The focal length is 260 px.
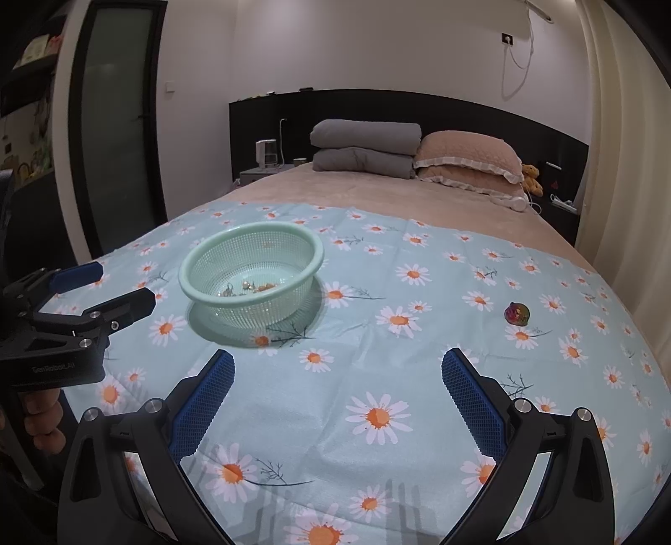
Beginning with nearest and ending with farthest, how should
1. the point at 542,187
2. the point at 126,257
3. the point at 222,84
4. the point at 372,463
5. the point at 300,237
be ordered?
the point at 372,463
the point at 300,237
the point at 126,257
the point at 542,187
the point at 222,84

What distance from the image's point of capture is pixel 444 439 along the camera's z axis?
197 mm

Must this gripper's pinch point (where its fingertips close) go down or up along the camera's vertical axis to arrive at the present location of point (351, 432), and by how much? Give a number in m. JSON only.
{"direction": "down", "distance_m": 0.106}

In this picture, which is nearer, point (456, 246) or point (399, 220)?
point (456, 246)

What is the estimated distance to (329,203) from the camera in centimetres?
80.4

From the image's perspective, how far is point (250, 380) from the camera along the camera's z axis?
0.831 ft

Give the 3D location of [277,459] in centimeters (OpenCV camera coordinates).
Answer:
(-5.1, 16.0, 18.6)

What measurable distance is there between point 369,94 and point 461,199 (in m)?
1.090

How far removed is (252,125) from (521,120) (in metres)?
2.123

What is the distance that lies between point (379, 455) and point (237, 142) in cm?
246.5

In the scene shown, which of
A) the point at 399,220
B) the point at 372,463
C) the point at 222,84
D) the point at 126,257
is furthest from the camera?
the point at 222,84

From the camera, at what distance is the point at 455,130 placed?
1.277 metres

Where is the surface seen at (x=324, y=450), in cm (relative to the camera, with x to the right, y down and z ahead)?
(-0.9, 15.3, 19.4)

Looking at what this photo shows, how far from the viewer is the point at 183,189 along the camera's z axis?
1.700m

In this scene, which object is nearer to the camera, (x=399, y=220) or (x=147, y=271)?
(x=147, y=271)

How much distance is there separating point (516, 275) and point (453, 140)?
3.677ft

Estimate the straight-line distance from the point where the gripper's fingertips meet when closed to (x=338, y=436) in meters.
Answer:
0.133

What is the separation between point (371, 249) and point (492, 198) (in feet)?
3.187

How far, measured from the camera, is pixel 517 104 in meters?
1.140

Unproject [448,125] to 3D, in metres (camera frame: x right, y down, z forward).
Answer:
(0.768, -1.039, 1.392)

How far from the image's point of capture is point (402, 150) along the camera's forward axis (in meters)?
1.267

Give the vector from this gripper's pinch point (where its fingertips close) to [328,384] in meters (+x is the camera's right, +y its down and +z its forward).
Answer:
(-0.007, 0.074, 0.129)

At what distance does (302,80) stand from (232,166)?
3.378 feet

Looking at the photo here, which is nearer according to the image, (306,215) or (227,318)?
(227,318)

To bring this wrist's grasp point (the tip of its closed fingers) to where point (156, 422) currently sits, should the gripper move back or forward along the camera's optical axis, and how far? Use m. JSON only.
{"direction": "back", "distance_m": 0.076}

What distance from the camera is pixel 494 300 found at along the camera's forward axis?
382mm

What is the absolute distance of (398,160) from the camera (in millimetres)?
1299
